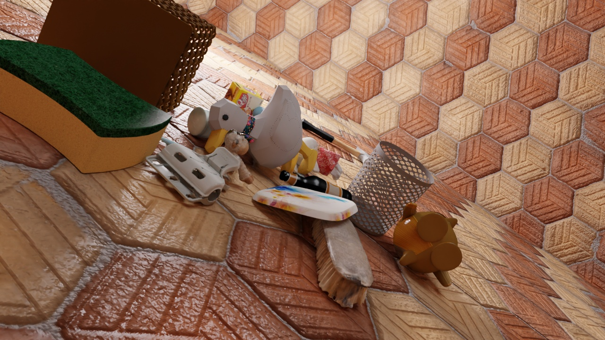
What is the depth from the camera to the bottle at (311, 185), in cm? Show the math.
Edge pixels: (279, 175), (351, 194)
Real size across the view ≈ 17.3 cm
Size in pixels = √((351 − 279)² + (194 − 175)²) = 74 px
Focal length ≈ 430 px
Distance from the camera = focal length × real size / size in pixels = 430 × 17.3 / 74 = 100.5 cm
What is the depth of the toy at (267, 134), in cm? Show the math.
Edge pixels: (206, 148), (311, 149)
Real size across the view ≈ 23.9 cm
Size in pixels = √((311 − 206)² + (149 − 148)²) = 105 px
Distance from the camera = focal length × real size / size in pixels = 430 × 23.9 / 105 = 97.9 cm
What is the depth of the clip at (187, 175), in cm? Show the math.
Edge pixels: (162, 137), (224, 188)
Real size across the view ≈ 13.7 cm
Size in pixels = √((224 − 162)² + (188 − 137)²) = 80 px
Distance from the camera = focal length × real size / size in pixels = 430 × 13.7 / 80 = 73.6 cm
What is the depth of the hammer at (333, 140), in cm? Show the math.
Edge pixels: (302, 121), (366, 159)
Real size across the view ≈ 30.5 cm
Size in pixels = √((366 − 302)² + (159 − 121)²) = 74 px
Distance from the camera = focal length × real size / size in pixels = 430 × 30.5 / 74 = 177.2 cm
